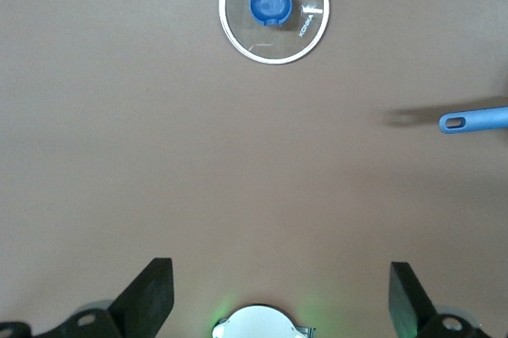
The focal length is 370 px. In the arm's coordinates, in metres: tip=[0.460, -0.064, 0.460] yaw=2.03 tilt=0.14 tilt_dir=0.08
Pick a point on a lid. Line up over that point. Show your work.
Lid: at (274, 7)
Going straight down, the gripper lands at: (312, 121)
Offset right in the picture ≈ -0.050 m
Offset up in the picture ≈ 0.176 m
Picture right, in the arm's axes = (cos(yaw), sin(yaw)) = (cos(2.03), sin(2.03)) = (-0.443, 0.896)
Picture up, in the arm's axes = (-sin(yaw), cos(yaw)) = (-0.896, -0.443)
Move = offset right × picture right + offset up × picture up = -0.050 × (-0.443, 0.896) + 0.176 × (-0.896, -0.443) = (-0.136, -0.123) m
Goal = tip + move = (0.460, -0.064) + (-0.136, -0.123) = (0.324, -0.187) m
Distance to move = √((-0.136)² + (-0.123)²) = 0.183 m
Lined up to begin with (within 0.02 m)? 0.183 ≥ 0.02, so no
